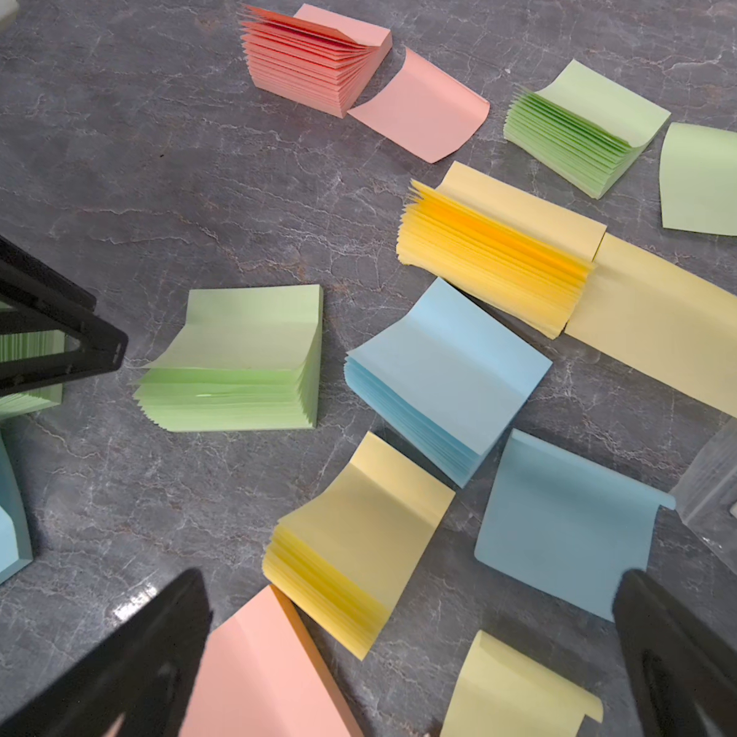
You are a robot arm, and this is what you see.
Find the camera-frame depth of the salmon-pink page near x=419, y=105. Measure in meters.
Approximately 0.305 meters
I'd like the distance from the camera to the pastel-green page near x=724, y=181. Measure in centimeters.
Approximately 26.8 centimeters
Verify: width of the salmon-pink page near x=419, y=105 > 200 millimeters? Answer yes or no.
No
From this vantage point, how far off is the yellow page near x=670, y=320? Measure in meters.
Approximately 0.235 meters
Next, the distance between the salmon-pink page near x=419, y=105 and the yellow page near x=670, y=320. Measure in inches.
Approximately 8.6 inches
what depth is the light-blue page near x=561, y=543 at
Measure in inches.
Approximately 7.8 inches
